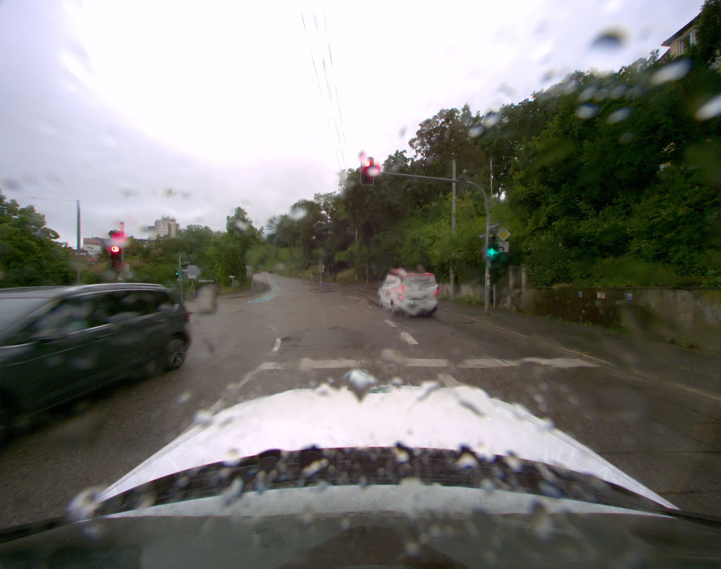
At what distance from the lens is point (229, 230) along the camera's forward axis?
3940 cm

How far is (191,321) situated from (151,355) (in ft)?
4.15

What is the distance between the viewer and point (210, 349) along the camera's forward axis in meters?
6.75

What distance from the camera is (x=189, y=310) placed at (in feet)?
18.9

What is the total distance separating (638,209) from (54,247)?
3774cm

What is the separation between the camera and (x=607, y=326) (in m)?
7.67

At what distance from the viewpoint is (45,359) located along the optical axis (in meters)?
2.95

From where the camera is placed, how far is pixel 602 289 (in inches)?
309

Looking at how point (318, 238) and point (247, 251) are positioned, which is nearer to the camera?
point (247, 251)

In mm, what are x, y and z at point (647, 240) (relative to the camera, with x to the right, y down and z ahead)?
(7163, -1057, 6854)

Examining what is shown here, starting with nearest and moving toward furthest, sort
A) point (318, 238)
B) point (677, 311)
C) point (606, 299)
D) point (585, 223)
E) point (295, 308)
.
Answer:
point (677, 311) < point (606, 299) < point (585, 223) < point (295, 308) < point (318, 238)

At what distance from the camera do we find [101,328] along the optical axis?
11.8ft

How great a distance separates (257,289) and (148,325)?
1320 inches

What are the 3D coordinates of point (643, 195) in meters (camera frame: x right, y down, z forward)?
(7.49, -2.34, 7.27)

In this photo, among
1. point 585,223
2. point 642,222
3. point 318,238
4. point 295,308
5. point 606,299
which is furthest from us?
point 318,238

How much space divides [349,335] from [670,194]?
8676 mm

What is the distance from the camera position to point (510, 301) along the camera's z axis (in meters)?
12.4

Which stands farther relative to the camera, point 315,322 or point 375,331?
point 315,322

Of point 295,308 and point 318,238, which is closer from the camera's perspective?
point 295,308

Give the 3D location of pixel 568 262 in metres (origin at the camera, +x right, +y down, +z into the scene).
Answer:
(7.10, -0.70, 9.46)

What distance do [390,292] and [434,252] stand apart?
7373 millimetres

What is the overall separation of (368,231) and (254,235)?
1750 cm

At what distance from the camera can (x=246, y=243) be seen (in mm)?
38655
